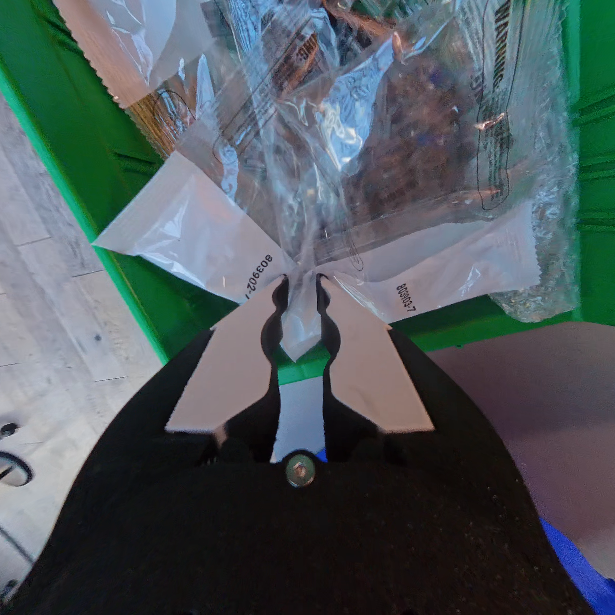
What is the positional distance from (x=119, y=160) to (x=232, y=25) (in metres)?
0.074

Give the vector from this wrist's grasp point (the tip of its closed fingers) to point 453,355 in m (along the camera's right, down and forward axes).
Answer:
(0.121, 0.054, 0.062)

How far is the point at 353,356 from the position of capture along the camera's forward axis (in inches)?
3.35

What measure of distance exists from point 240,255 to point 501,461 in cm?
11.8

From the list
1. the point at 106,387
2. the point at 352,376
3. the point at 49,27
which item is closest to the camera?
the point at 352,376

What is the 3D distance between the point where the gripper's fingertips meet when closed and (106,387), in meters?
1.406

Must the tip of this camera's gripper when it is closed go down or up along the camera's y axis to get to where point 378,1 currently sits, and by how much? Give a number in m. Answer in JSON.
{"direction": "up", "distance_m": 0.104}

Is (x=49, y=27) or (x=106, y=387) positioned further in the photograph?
(x=106, y=387)

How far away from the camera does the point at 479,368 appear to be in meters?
0.216

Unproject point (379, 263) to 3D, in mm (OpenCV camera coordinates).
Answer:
(36, -23, 131)

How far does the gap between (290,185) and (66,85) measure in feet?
0.305

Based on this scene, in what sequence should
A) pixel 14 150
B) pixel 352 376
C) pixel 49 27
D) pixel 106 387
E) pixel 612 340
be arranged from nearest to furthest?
pixel 352 376 < pixel 49 27 < pixel 612 340 < pixel 14 150 < pixel 106 387

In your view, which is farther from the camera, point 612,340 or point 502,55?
point 612,340

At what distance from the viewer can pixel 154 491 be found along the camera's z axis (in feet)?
0.160

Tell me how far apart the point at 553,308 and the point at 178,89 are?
0.212 metres

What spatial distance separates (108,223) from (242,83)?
8.2 centimetres

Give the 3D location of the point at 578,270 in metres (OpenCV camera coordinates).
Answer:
(0.137, -0.019, 0.131)

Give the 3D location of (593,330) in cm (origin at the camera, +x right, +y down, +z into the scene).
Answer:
(21.6, 1.7, 19.5)

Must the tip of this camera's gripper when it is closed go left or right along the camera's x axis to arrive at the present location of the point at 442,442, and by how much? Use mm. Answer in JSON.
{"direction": "right", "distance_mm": 32}

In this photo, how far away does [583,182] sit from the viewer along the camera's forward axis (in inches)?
4.61

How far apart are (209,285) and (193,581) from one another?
0.105 meters

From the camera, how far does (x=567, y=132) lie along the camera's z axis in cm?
11.2

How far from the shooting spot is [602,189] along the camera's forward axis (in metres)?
0.111

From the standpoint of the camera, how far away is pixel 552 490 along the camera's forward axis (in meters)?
0.254

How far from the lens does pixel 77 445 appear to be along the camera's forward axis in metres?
1.314

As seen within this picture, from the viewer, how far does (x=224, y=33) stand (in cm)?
11.0
